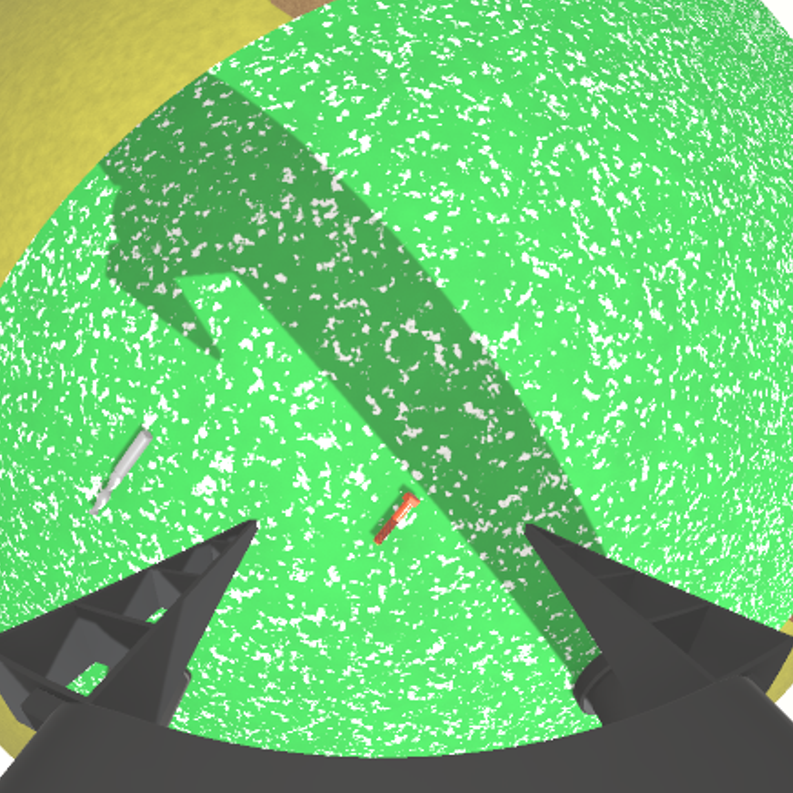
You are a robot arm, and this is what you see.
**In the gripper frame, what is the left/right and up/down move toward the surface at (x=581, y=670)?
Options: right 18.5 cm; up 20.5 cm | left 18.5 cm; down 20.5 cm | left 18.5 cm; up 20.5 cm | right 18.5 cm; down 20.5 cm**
right 18.5 cm; down 20.5 cm

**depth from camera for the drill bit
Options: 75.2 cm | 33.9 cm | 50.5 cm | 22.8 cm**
22.8 cm

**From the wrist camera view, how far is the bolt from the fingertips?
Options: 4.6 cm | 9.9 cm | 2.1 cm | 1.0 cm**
9.9 cm

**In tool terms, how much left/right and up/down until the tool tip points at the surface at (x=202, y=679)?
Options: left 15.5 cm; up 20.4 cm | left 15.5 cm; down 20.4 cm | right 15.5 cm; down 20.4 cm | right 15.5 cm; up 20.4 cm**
left 15.5 cm; down 20.4 cm

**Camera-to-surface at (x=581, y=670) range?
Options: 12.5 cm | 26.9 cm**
26.9 cm

